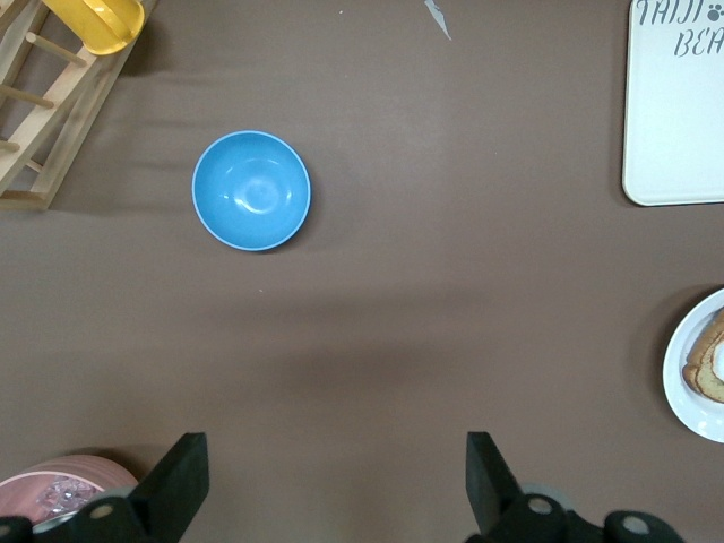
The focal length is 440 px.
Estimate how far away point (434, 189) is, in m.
0.55
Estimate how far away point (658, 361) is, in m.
0.59
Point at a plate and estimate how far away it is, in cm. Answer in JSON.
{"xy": [695, 410], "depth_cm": 57.9}
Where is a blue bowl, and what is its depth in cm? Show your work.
Pixel: (250, 187)
Edge pixels: (251, 131), (251, 250)
Size in the image = 250 - 131 = 119 px
Actual size ≈ 13.5 cm
Depth = focal length · actual size / size in the image = 440 · 13.5 / 119 = 49.9 cm
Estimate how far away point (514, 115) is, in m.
0.54
